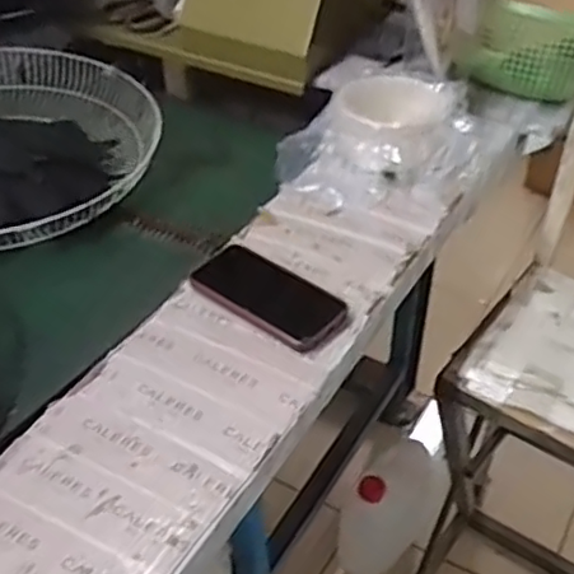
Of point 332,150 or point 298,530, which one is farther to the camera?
point 298,530

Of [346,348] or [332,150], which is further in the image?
[332,150]

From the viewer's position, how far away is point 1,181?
1059 millimetres

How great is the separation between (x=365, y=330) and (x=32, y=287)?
1.412 ft

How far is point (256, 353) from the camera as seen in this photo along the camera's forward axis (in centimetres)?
73.1

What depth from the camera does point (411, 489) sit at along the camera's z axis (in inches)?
55.72

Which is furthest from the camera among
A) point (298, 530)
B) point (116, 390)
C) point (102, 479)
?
point (298, 530)

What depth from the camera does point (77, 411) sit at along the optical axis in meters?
0.680

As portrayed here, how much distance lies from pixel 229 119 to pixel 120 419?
1.206 meters

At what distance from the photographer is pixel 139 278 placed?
1016 millimetres

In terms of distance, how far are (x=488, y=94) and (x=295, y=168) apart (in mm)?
329

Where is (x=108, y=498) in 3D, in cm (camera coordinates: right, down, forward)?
(-14.3, 17.1, 60.7)

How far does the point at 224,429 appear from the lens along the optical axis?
0.658 metres

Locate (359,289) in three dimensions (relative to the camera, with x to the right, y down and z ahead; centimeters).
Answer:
(7.8, 0.5, 81.0)

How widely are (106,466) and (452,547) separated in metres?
1.004

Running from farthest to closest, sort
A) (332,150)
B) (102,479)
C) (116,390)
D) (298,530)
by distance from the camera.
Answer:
(298,530) → (332,150) → (116,390) → (102,479)

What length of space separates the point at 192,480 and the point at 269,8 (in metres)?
0.951

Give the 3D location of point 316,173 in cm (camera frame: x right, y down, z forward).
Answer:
(3.7, -13.4, 95.0)

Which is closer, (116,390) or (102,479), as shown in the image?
(102,479)

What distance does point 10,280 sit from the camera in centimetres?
93.4

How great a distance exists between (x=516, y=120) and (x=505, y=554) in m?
0.847

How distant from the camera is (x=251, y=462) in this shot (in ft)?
2.091

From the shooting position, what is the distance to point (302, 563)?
134.3 cm
